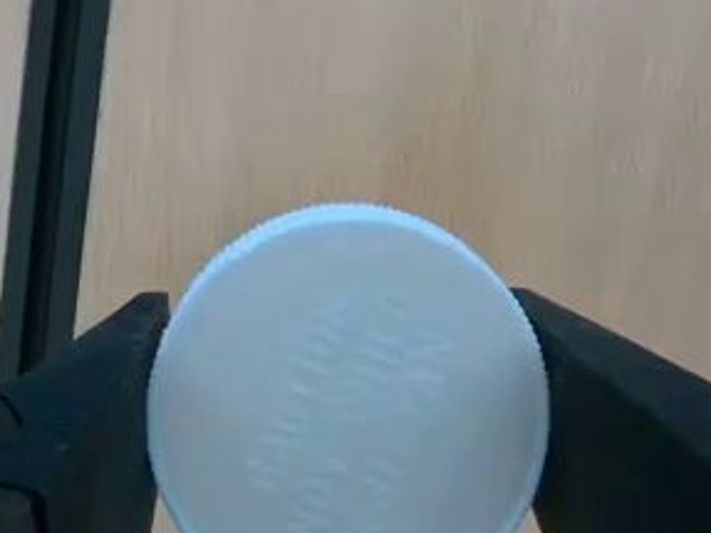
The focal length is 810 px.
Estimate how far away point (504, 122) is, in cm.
14.8
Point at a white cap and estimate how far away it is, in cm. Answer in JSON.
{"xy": [350, 395], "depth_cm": 8.5}
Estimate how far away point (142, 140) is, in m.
0.16
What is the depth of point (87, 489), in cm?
7.1
